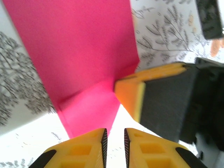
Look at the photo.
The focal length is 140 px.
<question>Check whether the sheet at <81, 52> sits less than 30 millimetres away from the jaw tips.</question>
<answer>no</answer>
